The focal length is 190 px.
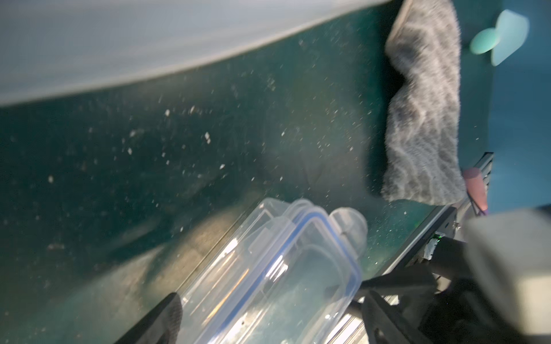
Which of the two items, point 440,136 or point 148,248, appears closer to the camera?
point 148,248

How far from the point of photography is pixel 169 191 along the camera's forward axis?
0.117 meters

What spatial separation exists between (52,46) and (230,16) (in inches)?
3.34

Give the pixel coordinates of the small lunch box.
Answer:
(268, 283)

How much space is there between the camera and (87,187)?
0.318 feet

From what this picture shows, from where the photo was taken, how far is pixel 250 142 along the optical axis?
137 millimetres

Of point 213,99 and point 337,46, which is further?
point 337,46

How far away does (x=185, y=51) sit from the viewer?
10.7 cm

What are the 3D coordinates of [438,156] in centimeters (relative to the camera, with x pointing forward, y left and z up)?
(23.2, -20.1, 3.4)

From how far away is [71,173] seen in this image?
0.306 ft

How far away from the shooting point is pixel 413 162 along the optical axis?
213 mm

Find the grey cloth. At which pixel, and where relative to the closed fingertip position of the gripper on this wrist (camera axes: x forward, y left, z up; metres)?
[423,104], offset (0.092, -0.147, 0.126)

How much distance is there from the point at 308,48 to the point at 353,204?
0.147m

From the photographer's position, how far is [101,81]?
92mm

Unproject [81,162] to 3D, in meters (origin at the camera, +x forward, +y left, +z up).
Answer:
(0.094, 0.093, 0.011)

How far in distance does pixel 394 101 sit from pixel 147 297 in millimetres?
266

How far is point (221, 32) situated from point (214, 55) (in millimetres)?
13

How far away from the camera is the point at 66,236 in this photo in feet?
0.316

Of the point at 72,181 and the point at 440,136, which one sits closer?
the point at 72,181
